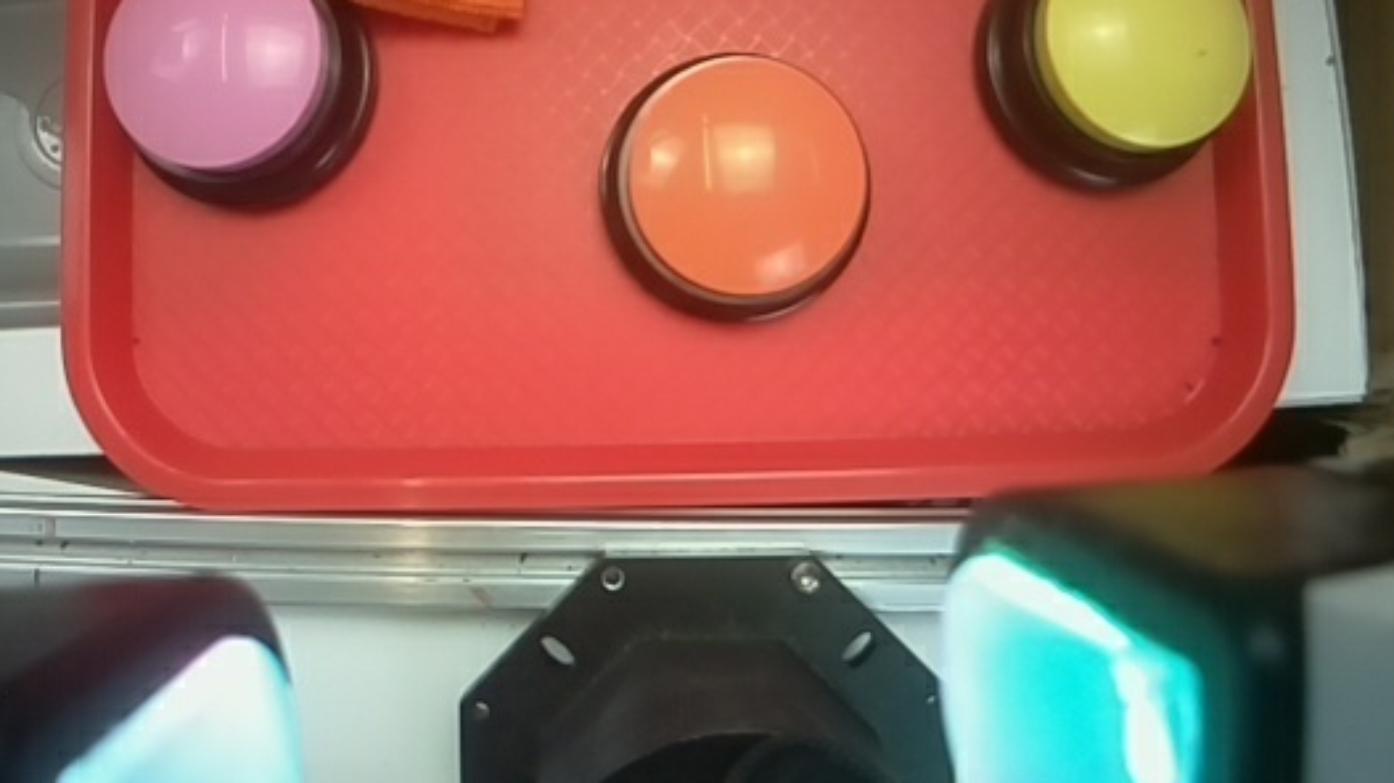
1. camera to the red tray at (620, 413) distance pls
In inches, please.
11.5 inches
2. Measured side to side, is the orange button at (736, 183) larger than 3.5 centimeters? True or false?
true
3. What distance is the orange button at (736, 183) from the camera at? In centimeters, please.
26.8 centimeters
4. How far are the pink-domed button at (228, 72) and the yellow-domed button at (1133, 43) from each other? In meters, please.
0.280 meters
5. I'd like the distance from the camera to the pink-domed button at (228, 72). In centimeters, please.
26.1 centimeters
